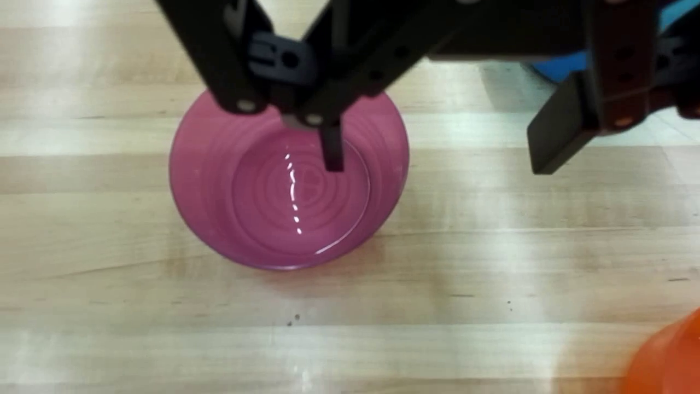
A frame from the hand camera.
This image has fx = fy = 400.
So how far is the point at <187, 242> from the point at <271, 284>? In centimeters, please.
5.4
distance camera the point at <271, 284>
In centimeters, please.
21.8
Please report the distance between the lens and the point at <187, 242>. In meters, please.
0.227
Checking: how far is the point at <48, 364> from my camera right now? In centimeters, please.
20.4
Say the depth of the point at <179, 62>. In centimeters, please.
27.0
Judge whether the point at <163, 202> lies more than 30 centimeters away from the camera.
no
